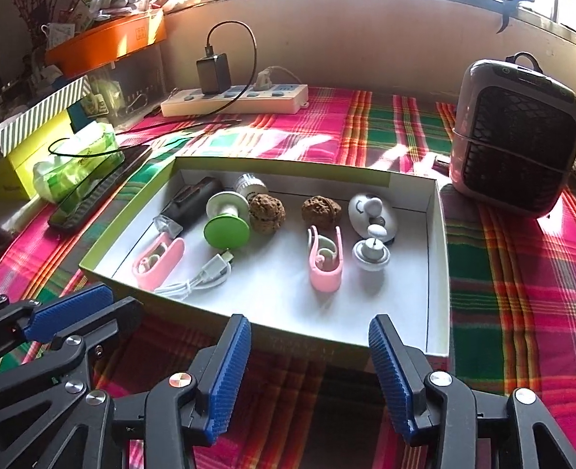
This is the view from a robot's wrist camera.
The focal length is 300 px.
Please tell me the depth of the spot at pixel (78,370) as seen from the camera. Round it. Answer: roughly 3 inches
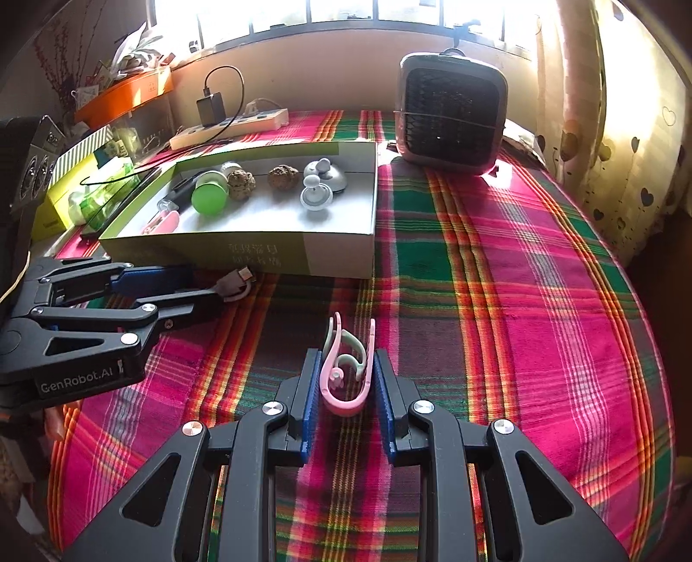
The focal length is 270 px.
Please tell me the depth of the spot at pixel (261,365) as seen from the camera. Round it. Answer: roughly 5 inches
